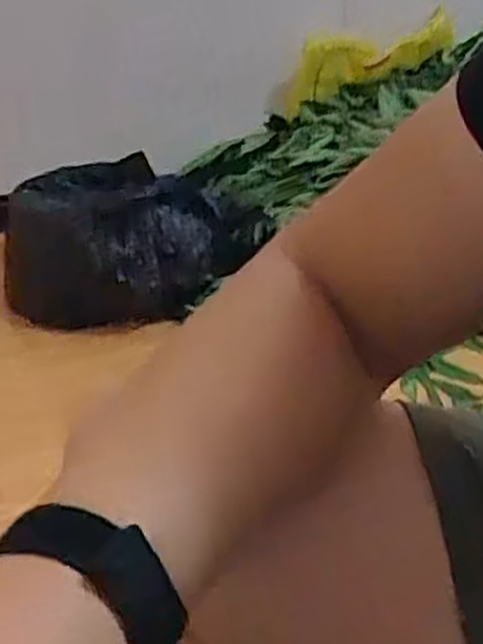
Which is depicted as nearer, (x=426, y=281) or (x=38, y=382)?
(x=426, y=281)

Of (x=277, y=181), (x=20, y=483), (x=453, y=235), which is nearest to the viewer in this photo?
(x=453, y=235)

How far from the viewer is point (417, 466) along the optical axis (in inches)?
15.64

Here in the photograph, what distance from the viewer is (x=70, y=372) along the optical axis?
1.305 meters

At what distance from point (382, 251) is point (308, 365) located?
0.061 meters

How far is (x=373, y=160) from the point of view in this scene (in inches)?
14.48

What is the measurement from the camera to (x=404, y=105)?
1625 mm

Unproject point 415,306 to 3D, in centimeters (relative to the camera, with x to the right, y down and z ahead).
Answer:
(8.0, -0.7, 37.9)

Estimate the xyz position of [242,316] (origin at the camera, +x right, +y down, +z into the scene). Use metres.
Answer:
(0.000, -0.002, 0.358)

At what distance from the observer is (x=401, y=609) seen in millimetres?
396

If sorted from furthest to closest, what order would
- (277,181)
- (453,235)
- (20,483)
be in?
(277,181) > (20,483) > (453,235)

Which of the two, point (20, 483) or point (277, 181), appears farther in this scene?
point (277, 181)

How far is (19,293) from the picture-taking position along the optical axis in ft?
4.283

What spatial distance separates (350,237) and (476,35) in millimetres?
1803

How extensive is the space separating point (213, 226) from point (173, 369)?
3.625 ft

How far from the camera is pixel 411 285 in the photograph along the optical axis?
375 mm

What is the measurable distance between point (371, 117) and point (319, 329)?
1311 mm

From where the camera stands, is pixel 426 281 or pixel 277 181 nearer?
pixel 426 281

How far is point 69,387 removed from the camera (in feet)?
4.224

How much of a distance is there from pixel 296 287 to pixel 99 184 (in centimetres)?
104.2

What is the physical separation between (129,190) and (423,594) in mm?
1066

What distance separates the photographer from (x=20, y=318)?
4.331ft

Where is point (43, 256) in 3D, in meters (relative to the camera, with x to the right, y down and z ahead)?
(-0.316, -0.104, 1.309)
